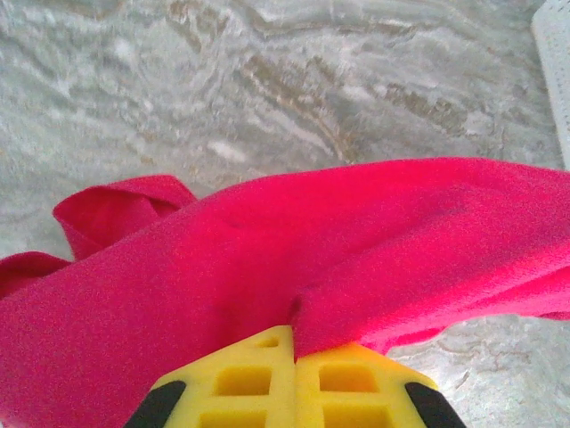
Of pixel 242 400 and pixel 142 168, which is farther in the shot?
pixel 142 168

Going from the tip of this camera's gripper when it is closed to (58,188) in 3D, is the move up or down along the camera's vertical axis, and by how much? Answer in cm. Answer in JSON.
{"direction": "up", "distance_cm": 5.3}

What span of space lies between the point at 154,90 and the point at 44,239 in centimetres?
13.6

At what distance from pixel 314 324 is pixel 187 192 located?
199 mm

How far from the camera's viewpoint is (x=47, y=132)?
0.241 meters

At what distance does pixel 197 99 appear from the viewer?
0.948 feet

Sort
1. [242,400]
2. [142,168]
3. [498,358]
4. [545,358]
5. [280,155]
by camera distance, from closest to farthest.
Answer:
[242,400], [142,168], [280,155], [498,358], [545,358]

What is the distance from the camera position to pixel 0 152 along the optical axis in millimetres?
229

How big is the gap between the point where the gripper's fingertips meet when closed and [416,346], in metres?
0.287

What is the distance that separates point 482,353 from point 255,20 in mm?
407

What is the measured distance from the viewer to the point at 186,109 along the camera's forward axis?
28.4 cm

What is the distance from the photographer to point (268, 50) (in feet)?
1.063

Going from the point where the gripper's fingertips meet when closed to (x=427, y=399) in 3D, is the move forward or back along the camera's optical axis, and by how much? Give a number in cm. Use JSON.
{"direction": "back", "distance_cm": 3.5}

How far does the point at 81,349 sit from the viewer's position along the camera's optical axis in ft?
0.478

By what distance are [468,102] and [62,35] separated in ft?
1.391

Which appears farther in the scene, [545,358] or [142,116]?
[545,358]

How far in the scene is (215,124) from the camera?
292 millimetres

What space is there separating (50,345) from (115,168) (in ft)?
0.469

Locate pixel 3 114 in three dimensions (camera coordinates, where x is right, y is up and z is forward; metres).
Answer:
(-0.193, 0.067, 0.233)

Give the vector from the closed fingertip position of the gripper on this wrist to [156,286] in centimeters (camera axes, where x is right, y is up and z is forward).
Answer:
(-6.1, 0.3, 6.2)

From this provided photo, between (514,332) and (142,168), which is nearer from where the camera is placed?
(142,168)

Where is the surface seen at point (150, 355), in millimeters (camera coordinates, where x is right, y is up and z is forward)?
(-58, -59, 145)

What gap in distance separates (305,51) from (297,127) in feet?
0.271

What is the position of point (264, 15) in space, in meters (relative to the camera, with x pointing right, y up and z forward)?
(-0.023, 0.189, 0.329)

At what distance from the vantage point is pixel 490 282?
9.0 cm

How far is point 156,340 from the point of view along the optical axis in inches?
5.81

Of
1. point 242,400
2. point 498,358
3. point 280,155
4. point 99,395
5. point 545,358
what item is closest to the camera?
point 242,400
